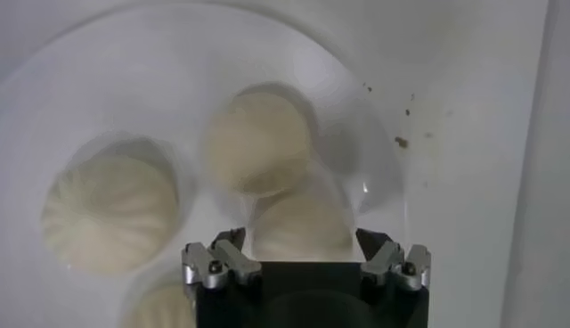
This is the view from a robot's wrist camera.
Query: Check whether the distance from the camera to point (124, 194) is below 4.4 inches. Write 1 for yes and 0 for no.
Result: 0
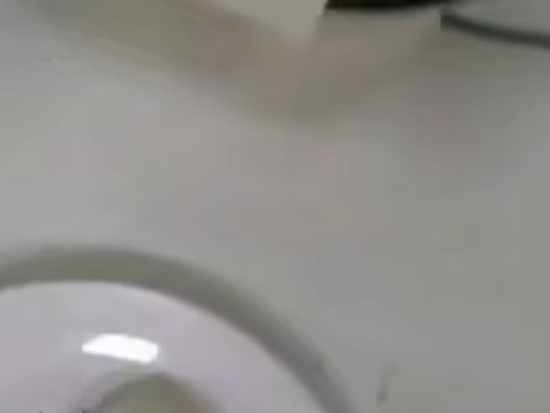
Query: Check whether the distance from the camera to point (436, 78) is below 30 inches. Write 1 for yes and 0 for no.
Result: 1
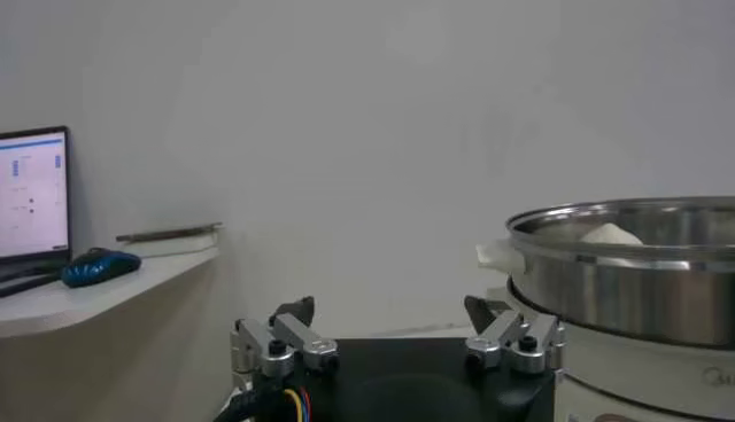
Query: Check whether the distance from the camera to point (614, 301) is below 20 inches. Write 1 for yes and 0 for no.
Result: 1
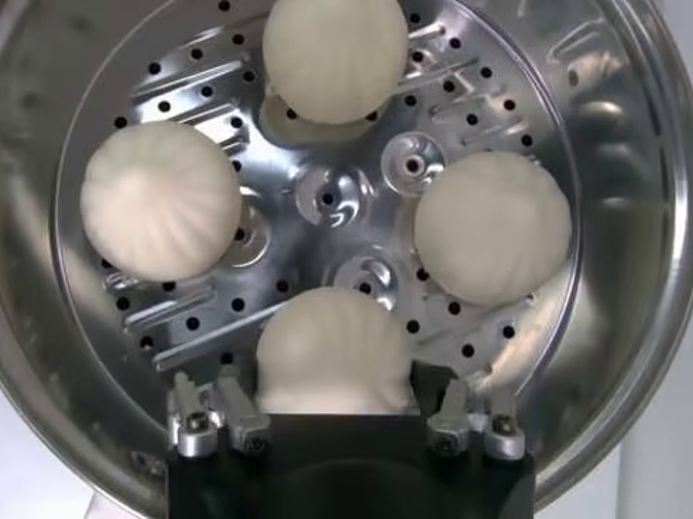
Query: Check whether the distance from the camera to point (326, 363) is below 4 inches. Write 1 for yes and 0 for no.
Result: 0
